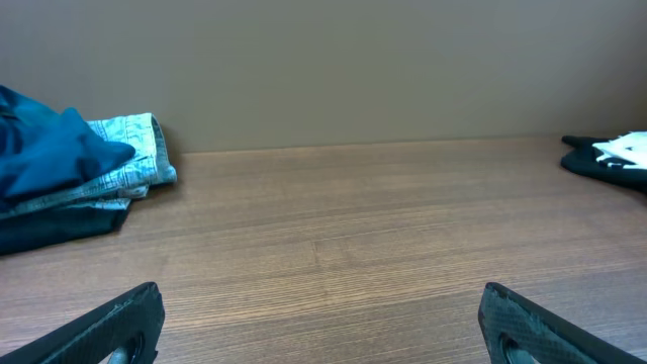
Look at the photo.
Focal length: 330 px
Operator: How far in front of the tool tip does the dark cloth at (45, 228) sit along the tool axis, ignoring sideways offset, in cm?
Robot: 22.9 centimetres.
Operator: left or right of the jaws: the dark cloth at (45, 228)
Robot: Left.
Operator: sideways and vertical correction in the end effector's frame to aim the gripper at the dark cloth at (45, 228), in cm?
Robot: 30.8 centimetres to the left; 13.1 centimetres down.
